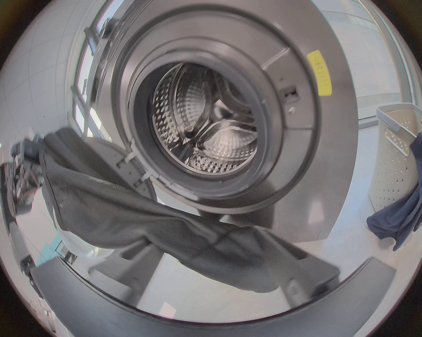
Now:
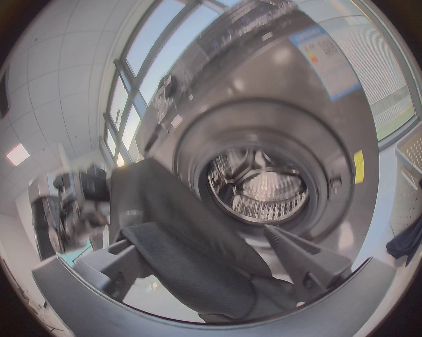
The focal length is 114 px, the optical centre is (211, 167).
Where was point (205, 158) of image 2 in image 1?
[134, 88]
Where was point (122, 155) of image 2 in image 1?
[91, 129]
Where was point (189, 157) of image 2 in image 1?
[123, 94]
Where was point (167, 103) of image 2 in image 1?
[105, 43]
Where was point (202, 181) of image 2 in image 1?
[141, 123]
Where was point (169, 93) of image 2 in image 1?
[106, 32]
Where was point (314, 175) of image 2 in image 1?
[256, 82]
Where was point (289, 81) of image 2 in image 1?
out of view
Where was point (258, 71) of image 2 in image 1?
out of view
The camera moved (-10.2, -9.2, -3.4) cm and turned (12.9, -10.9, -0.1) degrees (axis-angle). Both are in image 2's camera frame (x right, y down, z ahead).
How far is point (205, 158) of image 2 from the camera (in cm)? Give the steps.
In image 1: (134, 88)
Lens distortion: too large to triangulate
Estimated depth ≈ 26.1 cm
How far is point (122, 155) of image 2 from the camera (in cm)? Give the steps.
In image 1: (91, 129)
Lens distortion: too large to triangulate
Estimated depth ≈ 237.5 cm
